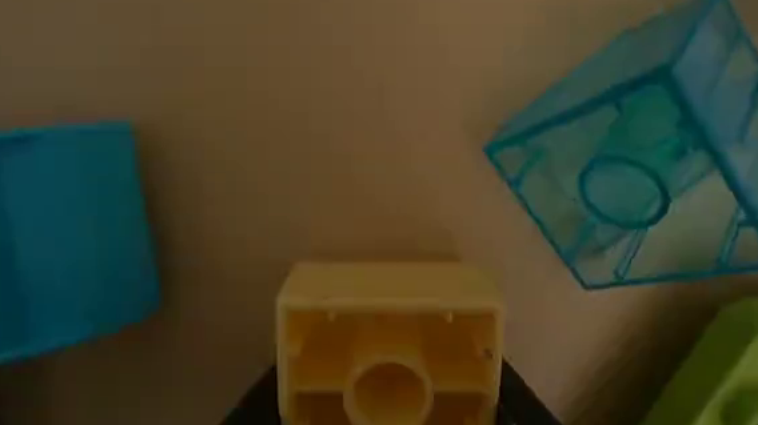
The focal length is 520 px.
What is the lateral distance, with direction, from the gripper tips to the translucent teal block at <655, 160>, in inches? right 1.6 inches
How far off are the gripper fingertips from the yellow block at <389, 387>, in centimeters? ~2.0 centimeters
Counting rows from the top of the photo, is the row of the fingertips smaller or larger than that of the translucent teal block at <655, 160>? larger
